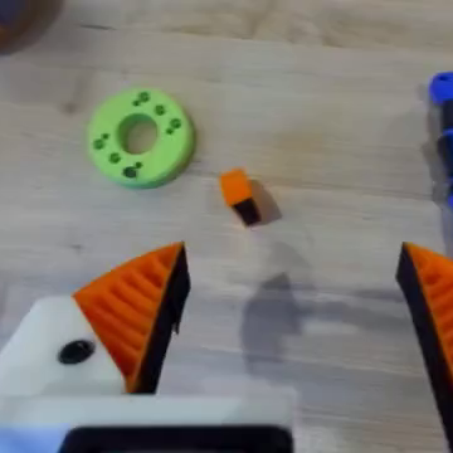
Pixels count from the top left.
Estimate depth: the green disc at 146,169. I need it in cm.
about 39.4 cm
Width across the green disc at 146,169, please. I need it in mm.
about 92 mm
